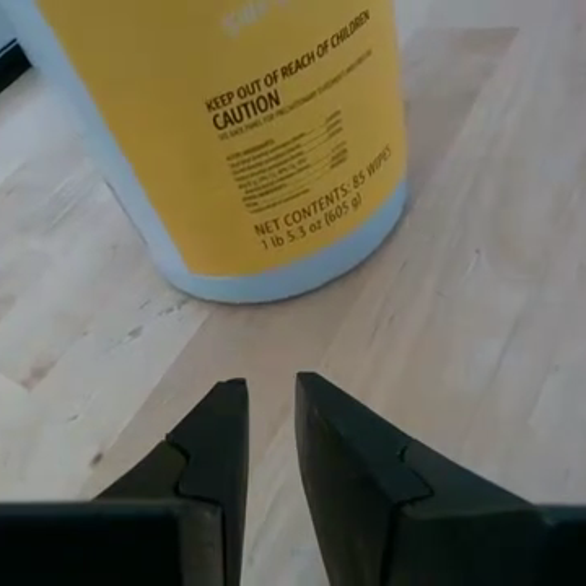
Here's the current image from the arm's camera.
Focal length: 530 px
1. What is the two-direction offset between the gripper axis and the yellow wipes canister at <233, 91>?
0.006 metres left and 0.059 metres up.
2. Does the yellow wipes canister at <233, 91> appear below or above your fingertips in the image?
In the image, the yellow wipes canister at <233, 91> is above the fingertips.
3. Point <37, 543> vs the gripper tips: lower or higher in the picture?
In the picture, point <37, 543> appears lower than the gripper tips.
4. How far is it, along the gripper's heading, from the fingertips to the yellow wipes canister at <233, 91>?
Estimated 0.038 metres.
